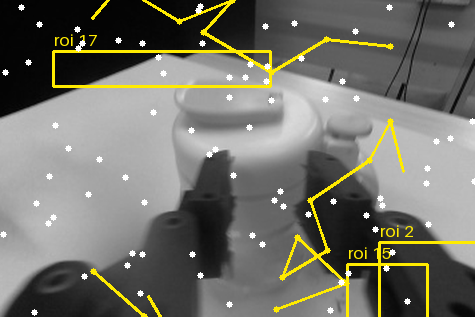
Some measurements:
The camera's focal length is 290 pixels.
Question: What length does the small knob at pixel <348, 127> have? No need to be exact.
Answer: That's around 21 millimetres.

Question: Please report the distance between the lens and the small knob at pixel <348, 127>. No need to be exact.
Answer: Close to 140 millimetres.

